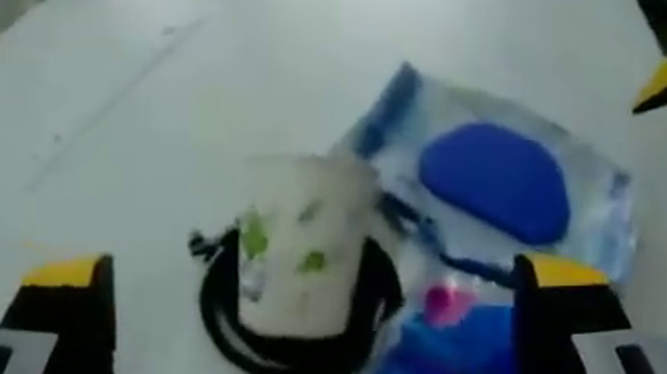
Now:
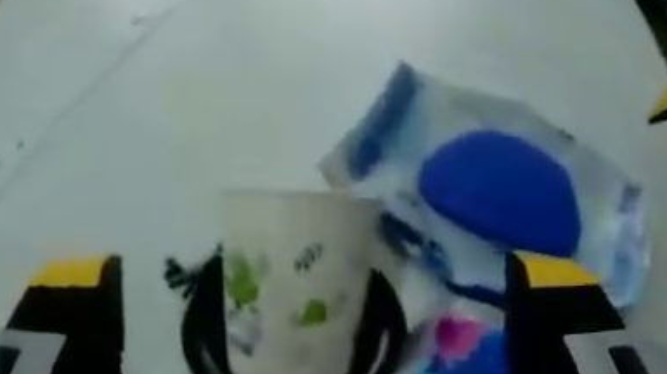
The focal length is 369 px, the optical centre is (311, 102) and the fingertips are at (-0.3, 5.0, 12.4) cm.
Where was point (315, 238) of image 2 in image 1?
[320, 196]
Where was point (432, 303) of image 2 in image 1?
[425, 272]
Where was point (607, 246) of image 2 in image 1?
[595, 229]
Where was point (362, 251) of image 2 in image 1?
[361, 212]
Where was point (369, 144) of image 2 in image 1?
[374, 132]
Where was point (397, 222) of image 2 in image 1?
[396, 201]
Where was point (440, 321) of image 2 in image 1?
[433, 289]
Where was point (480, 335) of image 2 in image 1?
[471, 305]
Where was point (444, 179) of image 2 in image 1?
[442, 165]
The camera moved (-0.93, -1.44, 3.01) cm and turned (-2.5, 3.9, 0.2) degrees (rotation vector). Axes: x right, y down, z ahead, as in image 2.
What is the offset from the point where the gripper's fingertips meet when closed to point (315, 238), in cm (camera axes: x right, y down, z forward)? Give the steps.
Same point in image 1: (320, 196)
Lens distortion: small
With the camera's turn undone = (320, 196) rotated by (2.5, -3.9, -0.2) degrees = (295, 179)
Shift in y = 179 - 238 = -59 px
Pixels from centre = 179 - 102 = 77 px
Depth = (focal length × move down - pixels from centre × move ahead) / shift = (369 × (-1.44) - 77 × 3.01) / (-59) = (-531.36 - 231.77) / (-59) = -763.13 / (-59) = 12.9 cm
Right of the camera ≈ 0.1 cm
Down from the camera ≈ 5.0 cm
From the fingertips = (right, down, depth) - fingertips = (0.1, 5.0, 12.9) - (-0.3, 5.0, 12.4) = (0.4, 0.0, 0.5) cm
If I closed now, would that point be between the fingertips? yes
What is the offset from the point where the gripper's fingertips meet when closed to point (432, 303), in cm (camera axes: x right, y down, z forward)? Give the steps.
Same point in image 1: (425, 272)
Lens distortion: too large to triangulate
Depth ≈ 16.3 cm
Right of the camera ≈ 6.2 cm
Down from the camera ≈ 10.4 cm
From the fingertips = (right, down, depth) - fingertips = (6.2, 10.4, 16.3) - (-0.3, 5.0, 12.4) = (6.5, 5.4, 3.9) cm
If I closed now, would that point be between the fingertips? no
